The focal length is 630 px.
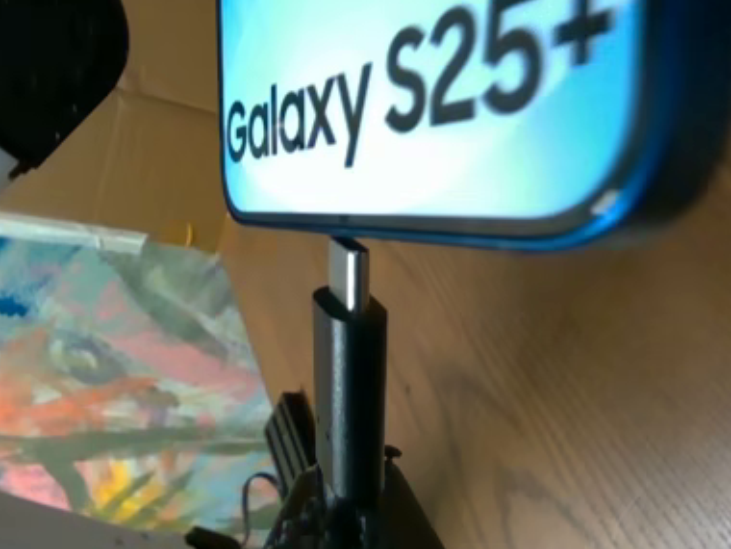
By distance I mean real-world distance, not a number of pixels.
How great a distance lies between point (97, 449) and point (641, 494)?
40.02 inches

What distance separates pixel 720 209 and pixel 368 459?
0.952ft

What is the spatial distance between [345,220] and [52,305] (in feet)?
3.074

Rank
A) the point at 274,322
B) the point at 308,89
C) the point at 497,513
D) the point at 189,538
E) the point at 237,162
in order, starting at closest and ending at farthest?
the point at 308,89 < the point at 237,162 < the point at 497,513 < the point at 189,538 < the point at 274,322

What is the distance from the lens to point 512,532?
38.5cm

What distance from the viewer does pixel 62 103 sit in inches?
7.70

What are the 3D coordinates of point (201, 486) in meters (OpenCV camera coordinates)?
(-0.339, 0.436, 1.260)

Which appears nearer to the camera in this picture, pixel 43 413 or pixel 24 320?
pixel 24 320

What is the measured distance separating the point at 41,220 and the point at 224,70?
2.638ft

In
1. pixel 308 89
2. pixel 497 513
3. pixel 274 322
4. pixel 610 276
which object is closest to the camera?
pixel 308 89

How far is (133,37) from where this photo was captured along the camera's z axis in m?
0.712

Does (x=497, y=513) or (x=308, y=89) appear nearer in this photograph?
(x=308, y=89)

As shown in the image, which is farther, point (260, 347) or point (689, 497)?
point (260, 347)

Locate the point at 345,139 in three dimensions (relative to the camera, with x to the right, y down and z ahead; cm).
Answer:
(-0.2, -1.4, 6.4)

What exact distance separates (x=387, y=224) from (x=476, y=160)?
1.3 centimetres

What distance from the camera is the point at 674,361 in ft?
1.037

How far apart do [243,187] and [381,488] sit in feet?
0.151

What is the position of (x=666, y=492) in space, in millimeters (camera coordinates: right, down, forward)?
(147, 106, 309)

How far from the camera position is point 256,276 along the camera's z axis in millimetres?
769

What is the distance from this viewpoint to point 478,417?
0.424 m

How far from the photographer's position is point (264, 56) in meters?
0.080

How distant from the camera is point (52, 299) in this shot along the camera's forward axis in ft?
2.886

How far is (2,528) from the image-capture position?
13.50 inches
